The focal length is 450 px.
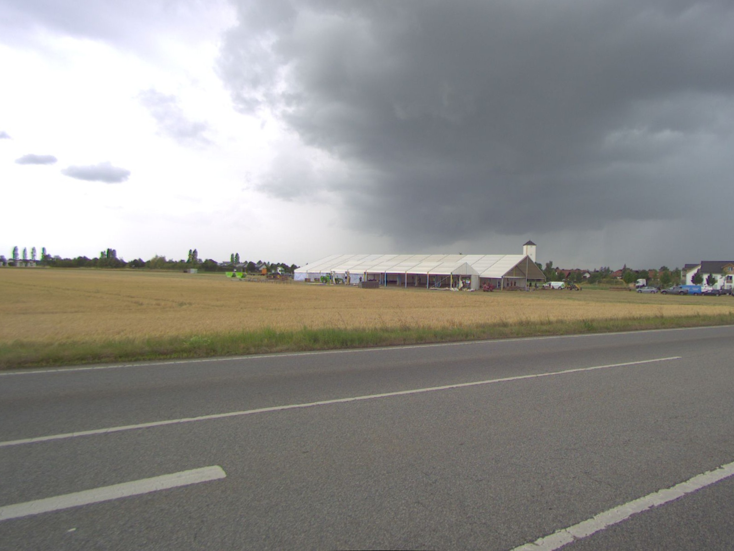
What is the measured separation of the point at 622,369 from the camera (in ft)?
25.2

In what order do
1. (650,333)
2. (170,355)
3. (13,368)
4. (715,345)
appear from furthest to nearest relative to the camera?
(650,333) → (715,345) → (170,355) → (13,368)

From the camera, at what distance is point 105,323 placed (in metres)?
13.4

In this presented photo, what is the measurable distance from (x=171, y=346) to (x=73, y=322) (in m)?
6.20

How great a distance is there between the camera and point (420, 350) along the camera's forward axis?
965cm

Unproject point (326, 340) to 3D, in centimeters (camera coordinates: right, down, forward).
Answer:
(-92, 143, 1050)

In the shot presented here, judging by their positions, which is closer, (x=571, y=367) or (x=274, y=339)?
(x=571, y=367)

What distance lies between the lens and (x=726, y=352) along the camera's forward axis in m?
9.69

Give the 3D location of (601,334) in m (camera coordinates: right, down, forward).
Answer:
(6.94, 1.69, 13.08)

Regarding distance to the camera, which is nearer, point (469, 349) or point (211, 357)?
point (211, 357)

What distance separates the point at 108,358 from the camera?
834 cm

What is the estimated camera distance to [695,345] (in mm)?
10893

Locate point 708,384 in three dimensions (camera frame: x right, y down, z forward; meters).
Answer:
(5.16, 1.57, 6.60)

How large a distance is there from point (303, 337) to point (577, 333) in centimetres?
840

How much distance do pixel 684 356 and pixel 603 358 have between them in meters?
1.94

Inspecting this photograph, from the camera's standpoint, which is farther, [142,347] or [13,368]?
[142,347]

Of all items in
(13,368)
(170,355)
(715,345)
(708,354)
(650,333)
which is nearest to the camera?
(13,368)

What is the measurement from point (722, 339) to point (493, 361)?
835 centimetres

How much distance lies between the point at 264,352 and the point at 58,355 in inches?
138

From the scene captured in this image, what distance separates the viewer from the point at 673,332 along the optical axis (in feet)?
45.9

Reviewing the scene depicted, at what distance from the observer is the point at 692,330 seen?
47.7 ft

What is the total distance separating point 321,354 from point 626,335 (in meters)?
9.36

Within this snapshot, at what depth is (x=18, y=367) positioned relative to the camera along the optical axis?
7.48m
